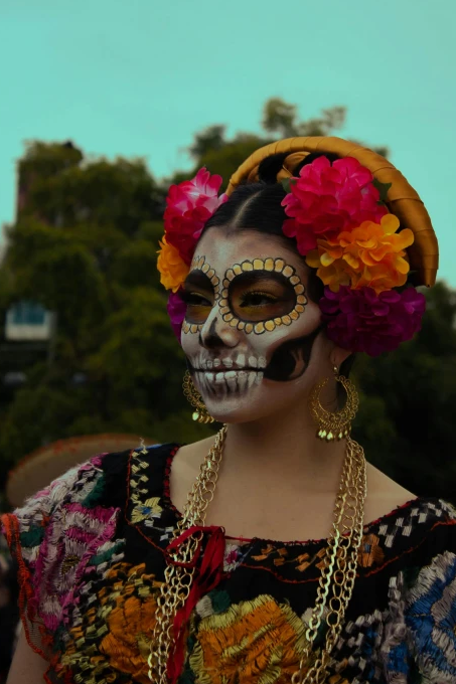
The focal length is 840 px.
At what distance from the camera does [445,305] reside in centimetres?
1973

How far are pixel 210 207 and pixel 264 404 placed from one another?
2.34ft

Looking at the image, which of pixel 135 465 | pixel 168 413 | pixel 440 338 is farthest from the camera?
pixel 440 338

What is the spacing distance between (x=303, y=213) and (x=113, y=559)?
1169mm

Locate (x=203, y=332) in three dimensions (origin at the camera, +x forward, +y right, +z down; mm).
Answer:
(2411, -69, -28)

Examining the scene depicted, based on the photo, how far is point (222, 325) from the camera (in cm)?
241

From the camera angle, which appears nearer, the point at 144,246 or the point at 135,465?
the point at 135,465

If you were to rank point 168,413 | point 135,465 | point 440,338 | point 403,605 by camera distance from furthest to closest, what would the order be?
point 440,338 → point 168,413 → point 135,465 → point 403,605

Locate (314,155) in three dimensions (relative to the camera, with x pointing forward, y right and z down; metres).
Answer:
(2.66, 0.27, -0.59)

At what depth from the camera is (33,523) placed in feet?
8.77

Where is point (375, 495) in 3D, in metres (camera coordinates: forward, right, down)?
(2.59, 0.45, 0.47)

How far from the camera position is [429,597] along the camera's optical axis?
2335 mm

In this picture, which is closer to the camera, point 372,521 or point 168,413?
point 372,521

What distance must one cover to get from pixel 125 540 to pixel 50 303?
12.5 meters

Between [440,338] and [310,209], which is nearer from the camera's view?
[310,209]

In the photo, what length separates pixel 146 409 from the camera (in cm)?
1376

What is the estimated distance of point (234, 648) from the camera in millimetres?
2296

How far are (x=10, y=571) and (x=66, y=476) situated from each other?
3542 mm

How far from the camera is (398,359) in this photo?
17010 mm

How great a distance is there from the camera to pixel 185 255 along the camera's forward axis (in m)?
2.81

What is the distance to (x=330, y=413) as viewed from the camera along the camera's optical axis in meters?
2.59

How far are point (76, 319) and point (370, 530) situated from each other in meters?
12.9

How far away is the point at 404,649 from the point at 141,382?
38.5 ft
